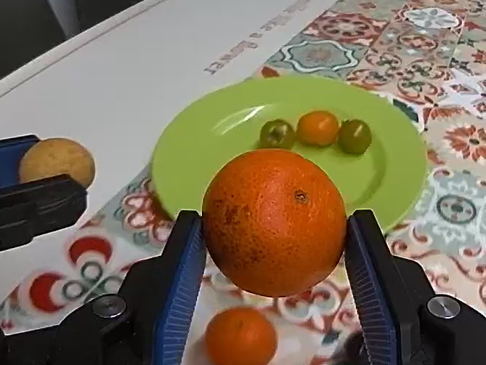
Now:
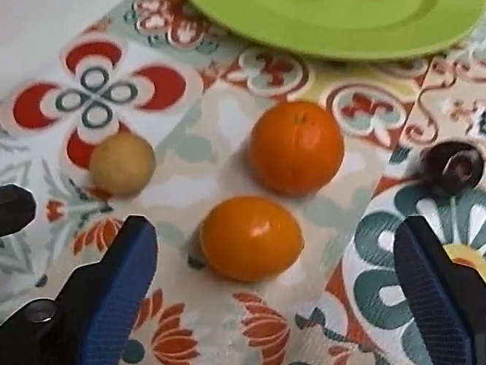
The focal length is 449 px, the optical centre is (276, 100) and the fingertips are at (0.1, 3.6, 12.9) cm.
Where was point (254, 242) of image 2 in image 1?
out of view
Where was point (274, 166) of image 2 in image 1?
[223, 354]
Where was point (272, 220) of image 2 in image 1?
out of view
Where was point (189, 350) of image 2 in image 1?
out of view
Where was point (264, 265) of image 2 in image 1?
out of view
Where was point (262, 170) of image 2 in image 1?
[214, 358]
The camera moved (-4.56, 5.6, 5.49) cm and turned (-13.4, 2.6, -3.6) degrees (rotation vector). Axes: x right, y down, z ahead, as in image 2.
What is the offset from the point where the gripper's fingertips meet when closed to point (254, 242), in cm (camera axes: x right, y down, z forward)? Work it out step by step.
Same point in image 1: out of view, so can't triangulate
Depth by eye ≈ 15.2 cm
Right of the camera ≈ -0.8 cm
Down from the camera ≈ 5.0 cm
From the fingertips = (right, down, depth) − fingertips = (-0.8, 5.0, 15.2) − (0.1, 3.6, 12.9) = (-0.9, 1.4, 2.3) cm
If I closed now, would that point be between the fingertips? no
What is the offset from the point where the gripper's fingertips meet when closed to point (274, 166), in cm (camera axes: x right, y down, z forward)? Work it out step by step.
Same point in image 1: (223, 354)
Lens distortion: too large to triangulate
Depth by eye ≈ 17.7 cm
Right of the camera = (x − centre x) × depth / focal length = (274 − 276) × 17.7 / 449 = -0.1 cm
Down from the camera = (y − centre y) × depth / focal length = (166 − 100) × 17.7 / 449 = 2.6 cm
From the fingertips = (right, down, depth) − fingertips = (-0.1, 2.6, 17.7) − (0.1, 3.6, 12.9) = (-0.2, -1.0, 4.8) cm
If I closed now, would that point be between the fingertips? no
